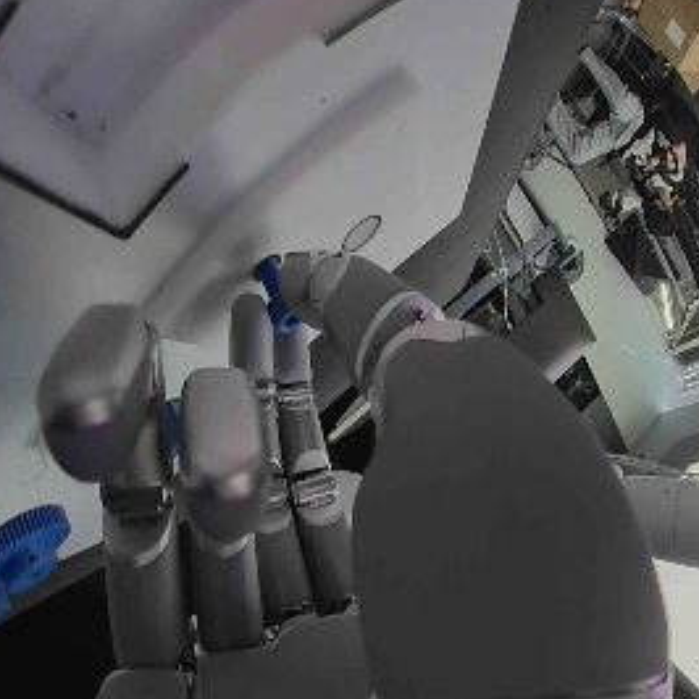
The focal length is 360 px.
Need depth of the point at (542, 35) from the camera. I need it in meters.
0.128 meters
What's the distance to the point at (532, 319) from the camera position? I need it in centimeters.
137.8 centimeters
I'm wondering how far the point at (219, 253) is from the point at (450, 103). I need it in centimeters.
10.3 centimeters
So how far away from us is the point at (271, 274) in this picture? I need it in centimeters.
12.6 centimeters
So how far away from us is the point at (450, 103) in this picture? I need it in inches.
5.2 inches
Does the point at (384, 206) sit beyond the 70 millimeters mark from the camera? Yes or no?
yes
